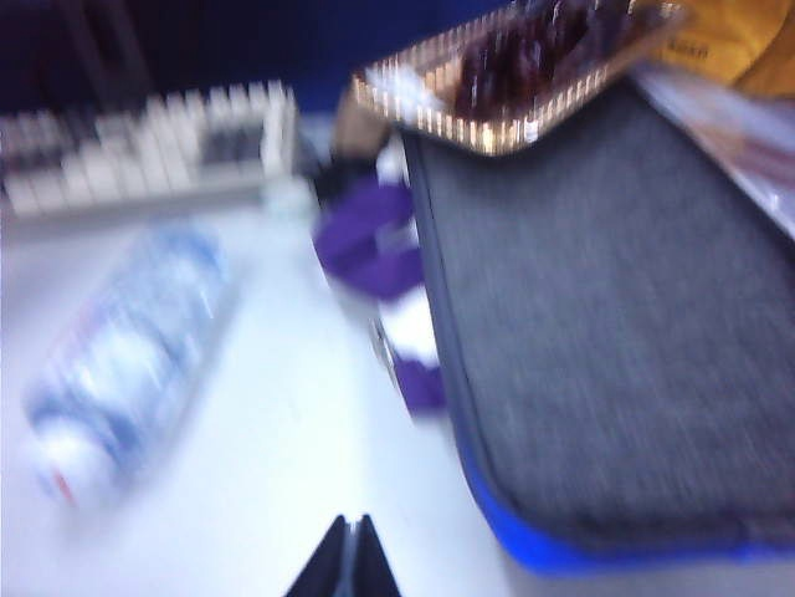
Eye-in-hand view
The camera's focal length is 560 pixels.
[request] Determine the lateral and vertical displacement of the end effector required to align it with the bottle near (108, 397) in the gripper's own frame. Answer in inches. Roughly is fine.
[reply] 5 in left and 4 in down
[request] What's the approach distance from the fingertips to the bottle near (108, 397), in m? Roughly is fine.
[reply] Roughly 0.14 m
